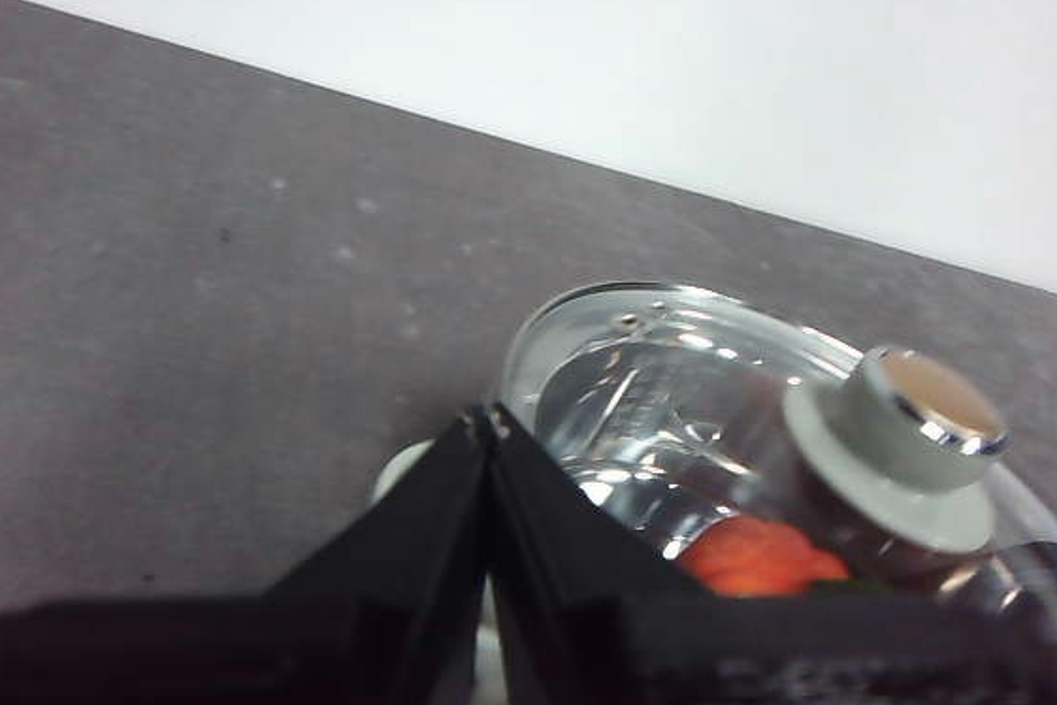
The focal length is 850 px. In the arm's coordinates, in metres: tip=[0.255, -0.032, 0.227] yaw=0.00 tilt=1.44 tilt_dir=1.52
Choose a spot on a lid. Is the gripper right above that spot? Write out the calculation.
Lid: pixel (660, 393)
Spot straight below the gripper: below the picture
Gap right in the picture ≈ 0.118 m
Gap up in the picture ≈ 0.191 m
Picture right, in the arm's axes = (cos(yaw), sin(yaw)) = (cos(0.00), sin(0.00)) = (1.000, 0.000)
Picture up, in the arm's axes = (-sin(yaw), cos(yaw)) = (0.000, 1.000)
Move = gap right * picture right + gap up * picture up = 0.118 * (1.000, 0.000) + 0.191 * (0.000, 1.000) = (0.118, 0.191) m
New position = tip + move = (0.255, -0.032) + (0.118, 0.191) = (0.373, 0.159) m
Distance to move = sqrt(0.118^2 + 0.191^2) = 0.225 m
Lined up (within 0.02 m)? 0.225 >= 0.02, so no
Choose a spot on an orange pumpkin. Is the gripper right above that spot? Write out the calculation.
Orange pumpkin: pixel (758, 558)
Spot straight below the gripper: below the picture
Gap right in the picture ≈ 0.138 m
Gap up in the picture ≈ 0.107 m
Picture right, in the arm's axes = (cos(yaw), sin(yaw)) = (cos(0.00), sin(0.00)) = (1.000, 0.000)
Picture up, in the arm's axes = (-sin(yaw), cos(yaw)) = (0.000, 1.000)
Move = gap right * picture right + gap up * picture up = 0.138 * (1.000, 0.000) + 0.107 * (0.000, 1.000) = (0.138, 0.107) m
New position = tip + move = (0.255, -0.032) + (0.138, 0.107) = (0.393, 0.075) m
Distance to move = sqrt(0.138^2 + 0.107^2) = 0.175 m
Lined up (within 0.02 m)? 0.175 >= 0.02, so no
